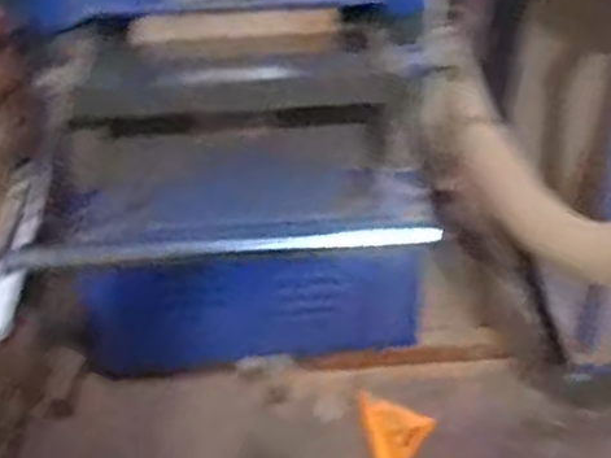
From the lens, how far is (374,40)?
5.017ft

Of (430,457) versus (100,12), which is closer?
(100,12)

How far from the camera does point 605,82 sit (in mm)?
1781

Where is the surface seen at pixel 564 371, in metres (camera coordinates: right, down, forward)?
(0.557, 0.305, 1.862)

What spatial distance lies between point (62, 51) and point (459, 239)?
3.254ft

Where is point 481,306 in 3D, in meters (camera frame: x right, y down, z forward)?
(0.412, 0.181, 2.025)

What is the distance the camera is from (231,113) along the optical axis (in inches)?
64.57

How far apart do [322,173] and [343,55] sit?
0.252 meters

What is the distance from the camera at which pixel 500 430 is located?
1.865 meters

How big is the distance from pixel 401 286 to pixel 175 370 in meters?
0.528

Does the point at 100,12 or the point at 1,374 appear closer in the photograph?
the point at 100,12

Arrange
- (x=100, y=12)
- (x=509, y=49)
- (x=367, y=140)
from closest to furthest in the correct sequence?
(x=100, y=12)
(x=367, y=140)
(x=509, y=49)

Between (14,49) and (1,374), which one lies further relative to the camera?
(1,374)

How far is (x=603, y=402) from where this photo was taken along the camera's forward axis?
1.829 m

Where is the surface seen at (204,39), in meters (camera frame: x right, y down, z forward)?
(-0.182, -0.341, 1.550)

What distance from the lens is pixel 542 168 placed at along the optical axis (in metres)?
1.900

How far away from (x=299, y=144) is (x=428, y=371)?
0.590m

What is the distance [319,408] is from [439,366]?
0.276 m

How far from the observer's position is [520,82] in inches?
79.50

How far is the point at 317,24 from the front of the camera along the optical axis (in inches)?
60.35

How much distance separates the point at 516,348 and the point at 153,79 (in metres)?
1.010

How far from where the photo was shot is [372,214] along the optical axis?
177.3 cm

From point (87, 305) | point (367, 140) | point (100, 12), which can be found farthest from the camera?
point (87, 305)
